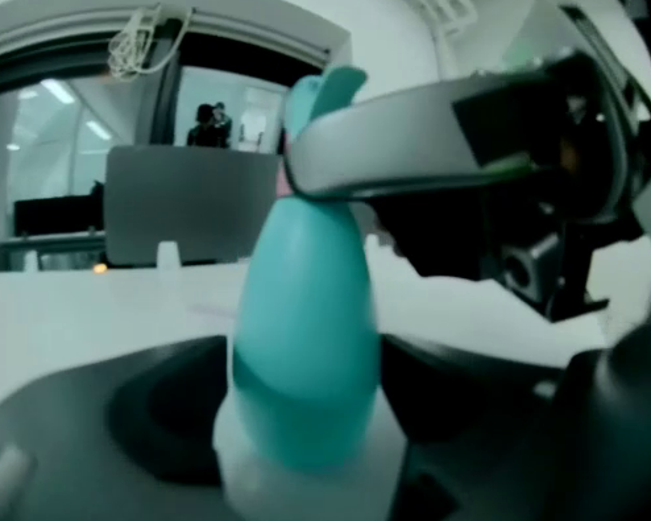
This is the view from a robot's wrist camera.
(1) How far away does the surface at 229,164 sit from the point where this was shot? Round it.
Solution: 14 in.
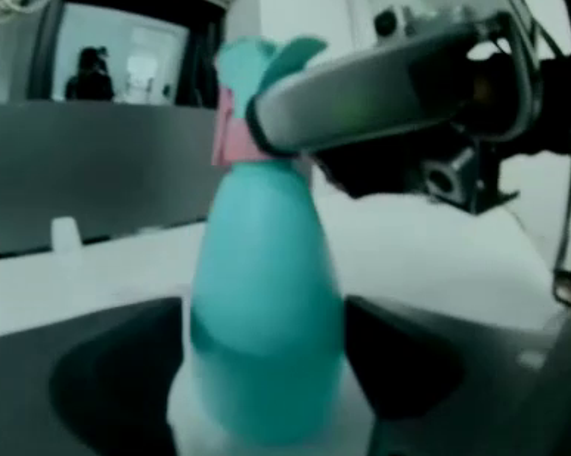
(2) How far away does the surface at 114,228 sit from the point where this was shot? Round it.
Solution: 13 in.
